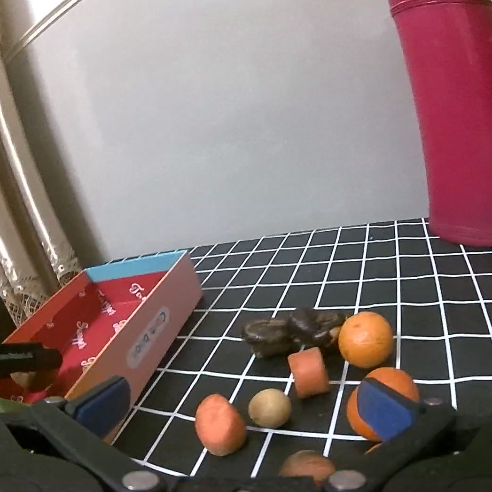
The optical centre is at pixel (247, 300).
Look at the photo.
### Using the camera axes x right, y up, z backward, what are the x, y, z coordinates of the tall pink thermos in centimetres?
(22.5, 17.7, -26.3)

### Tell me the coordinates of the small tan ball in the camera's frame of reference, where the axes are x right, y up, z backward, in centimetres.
(1.5, -6.7, -20.5)

